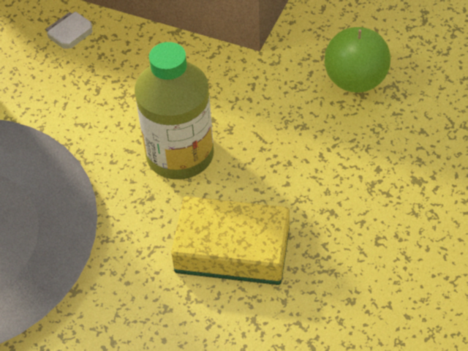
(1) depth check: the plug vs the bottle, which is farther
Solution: The plug.
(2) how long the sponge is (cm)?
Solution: 9.1cm.
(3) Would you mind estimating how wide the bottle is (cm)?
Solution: 6.1cm.
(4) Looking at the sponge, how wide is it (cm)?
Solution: 6.5cm.
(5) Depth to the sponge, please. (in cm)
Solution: 84.1cm.
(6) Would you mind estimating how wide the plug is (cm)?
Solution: 4.1cm.
